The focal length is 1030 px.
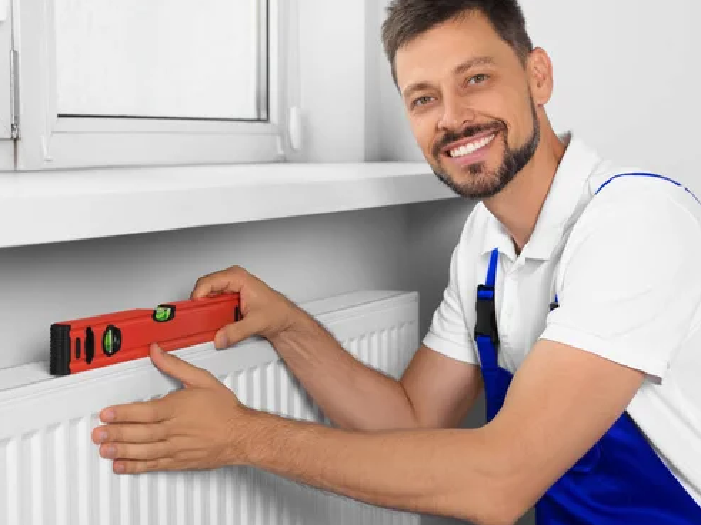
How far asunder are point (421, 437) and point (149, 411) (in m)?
0.29

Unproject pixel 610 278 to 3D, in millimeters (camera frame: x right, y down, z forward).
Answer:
(281, 18, 1123)

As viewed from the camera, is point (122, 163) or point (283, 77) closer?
point (122, 163)

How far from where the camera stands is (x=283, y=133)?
1.84 m

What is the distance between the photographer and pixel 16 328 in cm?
113

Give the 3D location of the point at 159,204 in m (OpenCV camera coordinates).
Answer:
(-0.20, -0.06, 1.09)

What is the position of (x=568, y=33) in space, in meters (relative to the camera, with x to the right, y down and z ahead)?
(0.37, -0.39, 1.75)

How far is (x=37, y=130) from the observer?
4.40 ft

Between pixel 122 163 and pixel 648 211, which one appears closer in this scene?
pixel 648 211

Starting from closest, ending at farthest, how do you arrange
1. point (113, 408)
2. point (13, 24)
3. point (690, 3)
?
point (113, 408)
point (13, 24)
point (690, 3)

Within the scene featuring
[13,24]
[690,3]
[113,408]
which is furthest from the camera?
[690,3]

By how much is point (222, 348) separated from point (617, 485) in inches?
20.2

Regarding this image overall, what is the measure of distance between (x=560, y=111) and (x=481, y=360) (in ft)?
1.70

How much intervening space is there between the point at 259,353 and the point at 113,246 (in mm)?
229

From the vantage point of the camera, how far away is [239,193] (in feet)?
3.97

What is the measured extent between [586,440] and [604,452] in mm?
156

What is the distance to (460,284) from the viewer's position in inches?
60.5

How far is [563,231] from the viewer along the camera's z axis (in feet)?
4.34

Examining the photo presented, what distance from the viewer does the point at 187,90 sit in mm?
1664

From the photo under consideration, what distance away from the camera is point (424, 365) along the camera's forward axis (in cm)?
155

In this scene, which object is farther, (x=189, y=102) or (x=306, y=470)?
(x=189, y=102)

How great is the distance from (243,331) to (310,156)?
2.22 ft

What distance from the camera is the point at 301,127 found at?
6.11 feet
